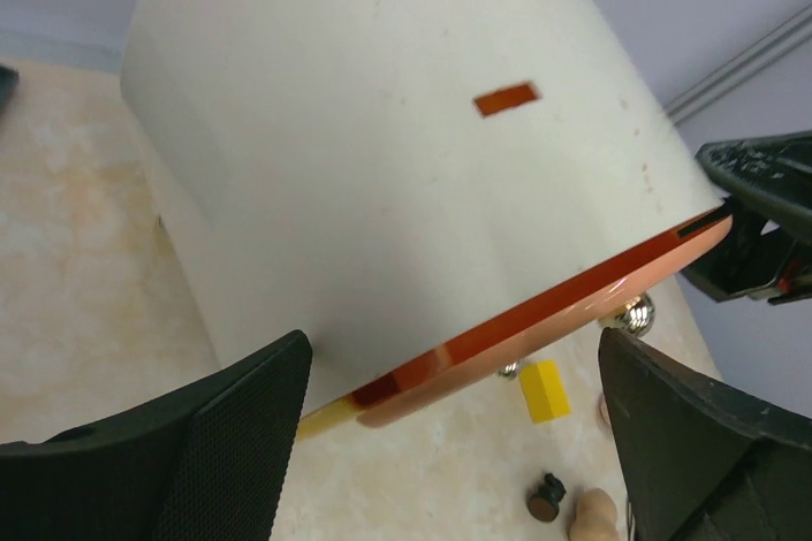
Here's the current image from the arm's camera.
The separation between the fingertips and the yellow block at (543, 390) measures 0.301 meters.
